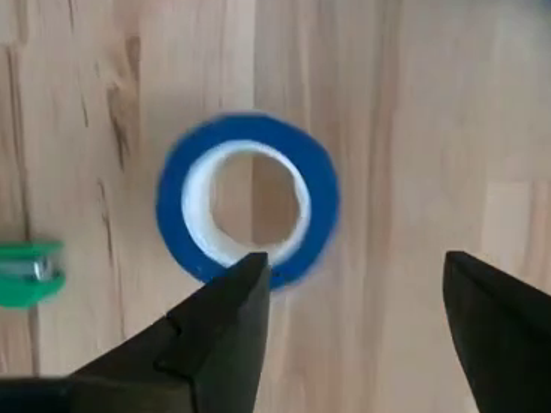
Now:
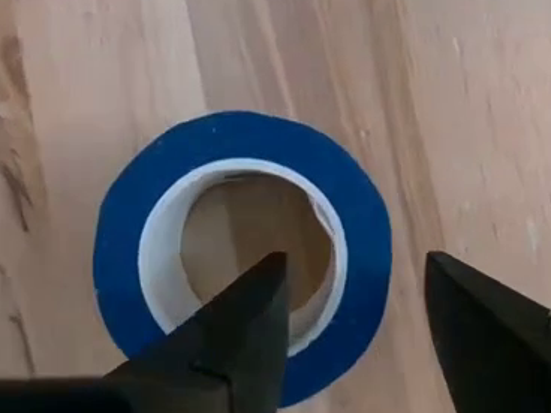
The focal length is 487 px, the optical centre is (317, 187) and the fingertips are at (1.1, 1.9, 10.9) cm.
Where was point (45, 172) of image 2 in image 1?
[141, 131]
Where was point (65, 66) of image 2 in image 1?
[166, 63]
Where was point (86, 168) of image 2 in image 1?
[168, 129]
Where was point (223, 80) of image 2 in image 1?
[268, 91]
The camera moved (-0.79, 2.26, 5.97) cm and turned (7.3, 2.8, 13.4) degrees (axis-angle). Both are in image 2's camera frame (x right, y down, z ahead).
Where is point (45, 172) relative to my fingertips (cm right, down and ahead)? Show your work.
Same point in image 1: (141, 131)
Lens distortion: small
With the camera's turn undone = (141, 131) rotated by (-7.3, -2.8, -13.4) degrees = (113, 238)
Shift in x = 113 - 45 = 68 px
Pixels from centre = 113 - 317 = -204 px
Depth = (focal length × move right - pixels from centre × move ahead) / shift = (487 × (-0.79) - (-204) × 5.97) / 68 = (-384.73 - (-1217.88)) / 68 = 833.15 / 68 = 12.3 cm
Right of the camera = (x - centre x) × depth / focal length = (45 - 317) × 12.3 / 487 = -6.9 cm
Down from the camera = (y - centre y) × depth / focal length = (172 - 187) × 12.3 / 487 = -0.4 cm
From the fingertips = (right, down, depth) - fingertips = (-6.9, -0.4, 12.3) - (1.1, 1.9, 10.9) = (-8.0, -2.3, 1.4) cm
Between the fingers? no
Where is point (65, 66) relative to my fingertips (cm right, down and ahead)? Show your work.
Same point in image 1: (166, 63)
Lens distortion: small
With the camera's turn undone = (166, 63) rotated by (-7.3, -2.8, -13.4) degrees = (125, 166)
Shift in y = 166 - 66 = 100 px
Pixels from centre = 166 - 187 = -21 px
Depth = (focal length × move down - pixels from centre × move ahead) / shift = (487 × 2.26 - (-21) × 5.97) / 100 = (1100.62 - (-125.37)) / 100 = 1225.99 / 100 = 12.3 cm
Right of the camera = (x - centre x) × depth / focal length = (65 - 317) × 12.3 / 487 = -6.4 cm
Down from the camera = (y - centre y) × depth / focal length = (66 - 187) × 12.3 / 487 = -3.1 cm
From the fingertips = (right, down, depth) - fingertips = (-6.4, -3.1, 12.3) - (1.1, 1.9, 10.9) = (-7.5, -5.0, 1.4) cm
Between the fingers? no
